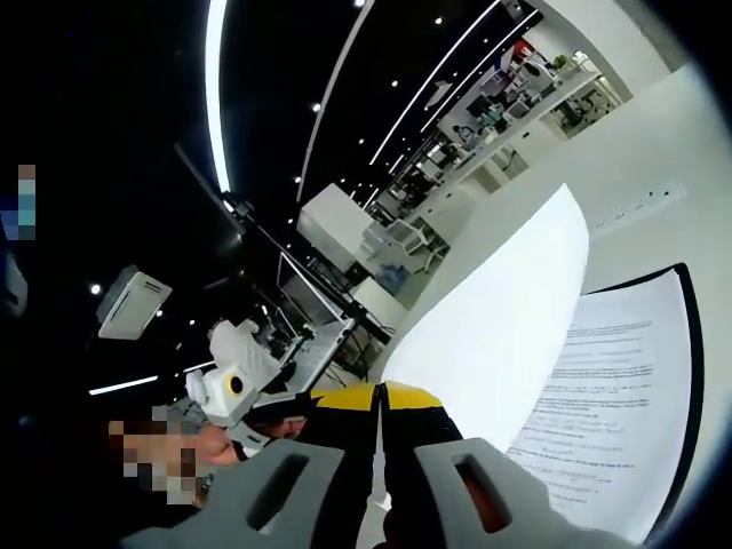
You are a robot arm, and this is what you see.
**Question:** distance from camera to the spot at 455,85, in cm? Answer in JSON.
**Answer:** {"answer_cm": 406.5}

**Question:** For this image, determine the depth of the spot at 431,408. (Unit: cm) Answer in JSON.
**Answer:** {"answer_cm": 8.4}

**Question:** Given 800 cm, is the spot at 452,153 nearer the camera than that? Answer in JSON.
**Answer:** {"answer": true}

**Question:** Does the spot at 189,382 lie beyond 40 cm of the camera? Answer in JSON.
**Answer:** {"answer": false}

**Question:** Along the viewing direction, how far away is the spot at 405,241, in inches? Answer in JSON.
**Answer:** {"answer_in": 137.1}

